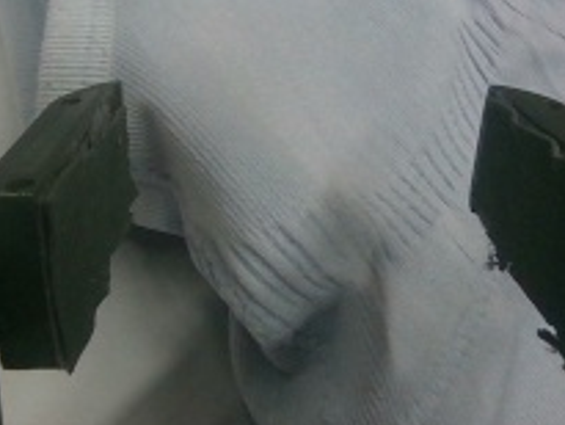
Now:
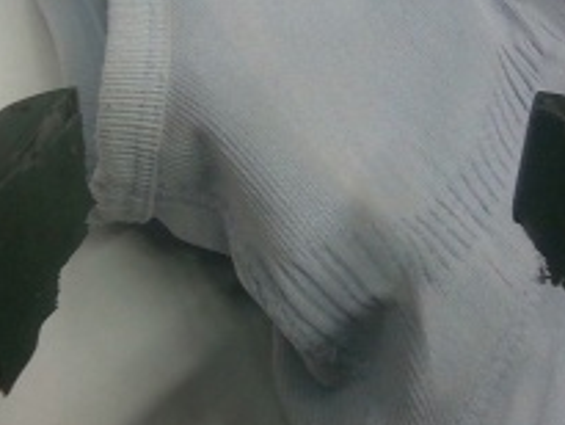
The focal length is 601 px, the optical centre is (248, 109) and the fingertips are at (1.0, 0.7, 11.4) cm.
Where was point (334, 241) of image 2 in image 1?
[287, 220]
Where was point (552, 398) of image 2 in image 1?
[516, 373]
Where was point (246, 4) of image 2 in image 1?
out of view
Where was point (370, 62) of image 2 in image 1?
[330, 40]
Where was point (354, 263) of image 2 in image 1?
[308, 242]
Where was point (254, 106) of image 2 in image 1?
[204, 80]
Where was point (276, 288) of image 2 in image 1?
[228, 270]
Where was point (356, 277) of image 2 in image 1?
[310, 256]
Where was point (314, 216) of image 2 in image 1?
[265, 195]
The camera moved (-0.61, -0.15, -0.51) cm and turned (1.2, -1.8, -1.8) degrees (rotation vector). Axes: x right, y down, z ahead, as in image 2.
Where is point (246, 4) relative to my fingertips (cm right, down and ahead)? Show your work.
Match in image 1: out of view, so can't triangulate
Estimated depth ≈ 16.0 cm
Right of the camera = (x - centre x) * depth / focal length = (246 - 248) * 16.0 / 601 = -0.1 cm
Down from the camera = (y - centre y) * depth / focal length = (4 - 109) * 16.0 / 601 = -2.8 cm
From the fingertips = (right, down, depth) - fingertips = (-0.1, -2.8, 16.0) - (1.0, 0.7, 11.4) = (-1.1, -3.5, 4.6) cm
Would the fingertips close on that exact spot? no
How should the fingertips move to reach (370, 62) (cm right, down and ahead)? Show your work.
Match in image 1: (330, 40)
Lens distortion: small
With the camera's turn undone = (330, 40) rotated by (-1.2, 1.8, 1.8) degrees = (351, 55)
Parallax in x = 351 - 370 = -19 px
Pixels from centre = 351 - 248 = 103 px
Depth = (focal length * move right - pixels from centre * move ahead) / parallax = (601 * (-0.61) - 103 * (-0.51)) / (-19) = (-366.61 - (-52.53)) / (-19) = -314.08 / (-19) = 16.5 cm
Right of the camera = (x - centre x) * depth / focal length = (370 - 248) * 16.5 / 601 = 3.3 cm
Down from the camera = (y - centre y) * depth / focal length = (62 - 109) * 16.5 / 601 = -1.3 cm
From the fingertips = (right, down, depth) - fingertips = (3.3, -1.3, 16.5) - (1.0, 0.7, 11.4) = (2.3, -2.0, 5.1) cm
Would the fingertips close on that exact spot? no
